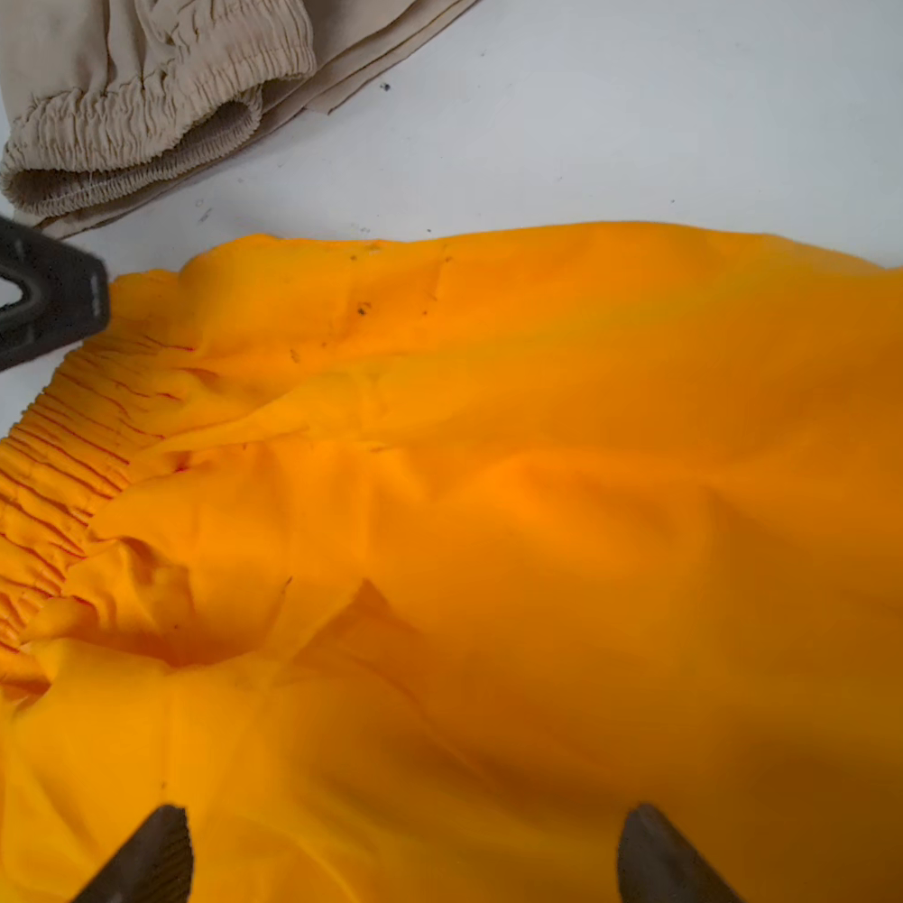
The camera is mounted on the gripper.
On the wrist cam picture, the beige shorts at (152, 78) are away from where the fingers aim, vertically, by 12 cm up.
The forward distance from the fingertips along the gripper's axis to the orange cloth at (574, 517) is 9 cm.
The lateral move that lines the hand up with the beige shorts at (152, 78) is 12 cm left.
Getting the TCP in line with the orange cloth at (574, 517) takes 5 cm right and 0 cm up.
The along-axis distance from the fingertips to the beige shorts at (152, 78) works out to 28 cm.
